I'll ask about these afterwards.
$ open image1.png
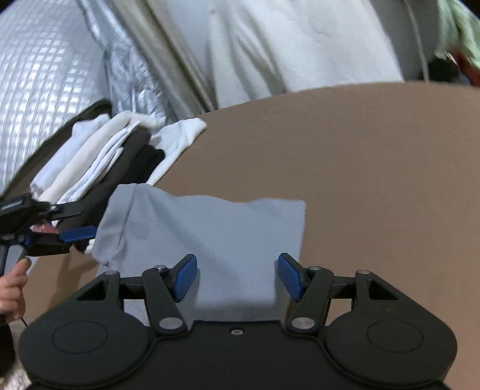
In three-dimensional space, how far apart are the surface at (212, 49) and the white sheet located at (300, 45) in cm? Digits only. 45.9
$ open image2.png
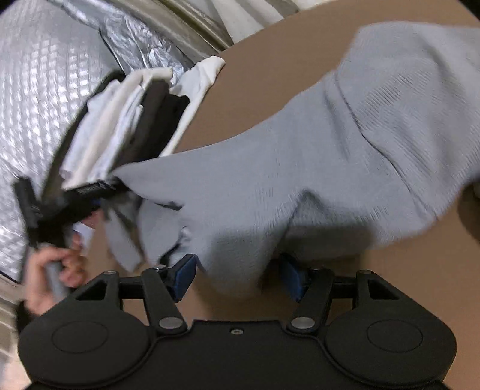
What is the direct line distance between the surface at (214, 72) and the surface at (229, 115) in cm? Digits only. 28.6
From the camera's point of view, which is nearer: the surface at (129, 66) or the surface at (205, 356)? surface at (205, 356)
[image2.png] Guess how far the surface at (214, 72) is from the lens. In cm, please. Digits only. 53.4
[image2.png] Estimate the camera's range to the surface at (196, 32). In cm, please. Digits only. 101.3
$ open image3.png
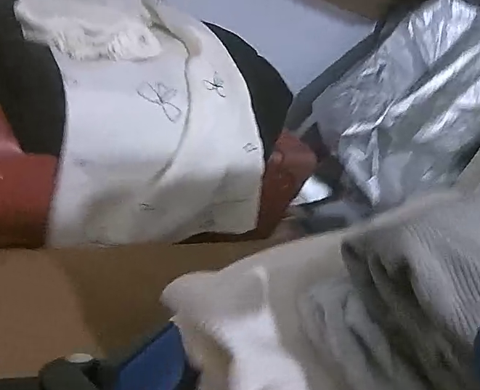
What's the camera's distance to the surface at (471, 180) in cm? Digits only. 113.1
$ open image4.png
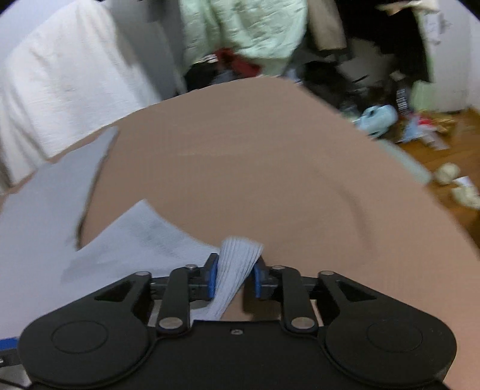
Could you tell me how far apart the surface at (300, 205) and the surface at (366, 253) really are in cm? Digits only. 6.8
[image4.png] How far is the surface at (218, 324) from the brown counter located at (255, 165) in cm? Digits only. 18.9
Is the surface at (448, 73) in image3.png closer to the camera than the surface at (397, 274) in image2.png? No
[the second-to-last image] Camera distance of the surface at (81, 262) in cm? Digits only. 44.1
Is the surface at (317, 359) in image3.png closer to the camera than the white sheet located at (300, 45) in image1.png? Yes
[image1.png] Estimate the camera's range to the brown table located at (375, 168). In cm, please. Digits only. 25.9
